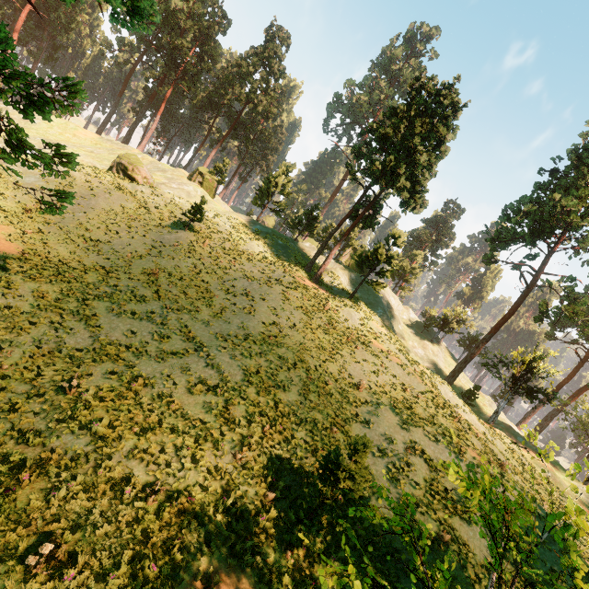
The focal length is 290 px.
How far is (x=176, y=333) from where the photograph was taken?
16.5m

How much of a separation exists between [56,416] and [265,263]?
73.5ft

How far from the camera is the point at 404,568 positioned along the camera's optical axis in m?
10.3

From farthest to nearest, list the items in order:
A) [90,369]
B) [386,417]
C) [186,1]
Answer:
[186,1]
[386,417]
[90,369]

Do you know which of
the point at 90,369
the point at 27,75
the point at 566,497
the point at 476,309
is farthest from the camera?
the point at 476,309

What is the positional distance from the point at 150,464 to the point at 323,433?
7517mm

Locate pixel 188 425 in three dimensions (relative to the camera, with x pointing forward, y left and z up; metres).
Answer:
(11.49, 4.15, -5.12)

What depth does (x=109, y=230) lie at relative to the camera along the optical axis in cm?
2467

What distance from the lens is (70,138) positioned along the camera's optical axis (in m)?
50.3

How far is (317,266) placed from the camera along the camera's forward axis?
39594mm

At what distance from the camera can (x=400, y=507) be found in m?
6.55

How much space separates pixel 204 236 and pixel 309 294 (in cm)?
1260

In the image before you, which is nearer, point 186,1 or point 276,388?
point 276,388

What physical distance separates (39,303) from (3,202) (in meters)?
13.0

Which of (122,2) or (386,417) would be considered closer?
(122,2)

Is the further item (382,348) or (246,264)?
(246,264)

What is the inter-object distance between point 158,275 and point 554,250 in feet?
128

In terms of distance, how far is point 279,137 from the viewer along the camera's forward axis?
224ft

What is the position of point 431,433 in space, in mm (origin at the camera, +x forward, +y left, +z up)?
(17031, -7904, -8010)

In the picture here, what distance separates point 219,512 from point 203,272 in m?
17.8

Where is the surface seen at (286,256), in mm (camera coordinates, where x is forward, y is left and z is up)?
(36500, 970, 4734)

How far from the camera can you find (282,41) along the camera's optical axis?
51969 mm

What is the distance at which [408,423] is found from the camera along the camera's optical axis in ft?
55.1
